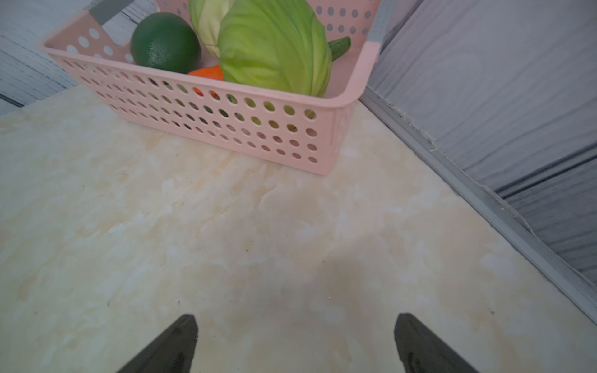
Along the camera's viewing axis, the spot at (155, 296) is 0.16 m out.
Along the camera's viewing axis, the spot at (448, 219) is 0.17 m out.
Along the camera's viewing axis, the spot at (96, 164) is 0.22 m out.
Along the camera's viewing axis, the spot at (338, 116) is 0.13 m out.
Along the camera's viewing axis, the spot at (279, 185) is 0.19 m out.
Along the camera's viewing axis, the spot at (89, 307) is 0.16 m out.
